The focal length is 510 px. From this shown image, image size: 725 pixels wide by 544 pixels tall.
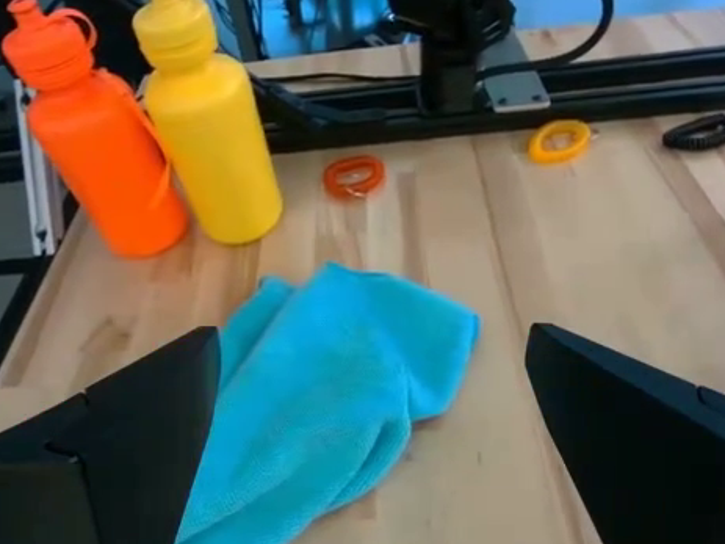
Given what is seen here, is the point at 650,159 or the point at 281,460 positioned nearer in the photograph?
the point at 281,460

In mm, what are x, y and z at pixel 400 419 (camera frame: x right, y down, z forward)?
(20, 78, 274)

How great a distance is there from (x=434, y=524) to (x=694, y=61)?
47.7 centimetres

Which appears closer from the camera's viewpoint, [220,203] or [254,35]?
[220,203]

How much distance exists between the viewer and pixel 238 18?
55.44 inches

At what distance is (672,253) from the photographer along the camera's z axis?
1.215 feet

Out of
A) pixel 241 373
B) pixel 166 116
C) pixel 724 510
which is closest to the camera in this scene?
pixel 724 510

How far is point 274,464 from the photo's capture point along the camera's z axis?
0.254 metres

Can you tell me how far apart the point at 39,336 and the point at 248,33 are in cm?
129.6

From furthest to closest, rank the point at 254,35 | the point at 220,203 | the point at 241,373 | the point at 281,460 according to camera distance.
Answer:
the point at 254,35, the point at 220,203, the point at 241,373, the point at 281,460

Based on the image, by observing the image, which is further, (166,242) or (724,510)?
(166,242)

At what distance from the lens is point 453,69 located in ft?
1.432

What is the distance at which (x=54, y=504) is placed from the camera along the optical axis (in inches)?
2.07

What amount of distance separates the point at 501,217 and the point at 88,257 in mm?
347

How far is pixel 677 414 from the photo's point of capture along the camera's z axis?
0.069 meters

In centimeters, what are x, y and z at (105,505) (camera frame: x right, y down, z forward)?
(-3.2, 2.9, 6.2)

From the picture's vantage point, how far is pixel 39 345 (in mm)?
371

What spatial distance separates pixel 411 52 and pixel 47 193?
0.411m

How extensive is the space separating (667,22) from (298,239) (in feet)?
1.597

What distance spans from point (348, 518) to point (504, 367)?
5.16 inches

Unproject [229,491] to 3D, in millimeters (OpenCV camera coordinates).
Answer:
(-65, 107, 245)

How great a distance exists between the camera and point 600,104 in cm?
46.3

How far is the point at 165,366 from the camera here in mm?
83
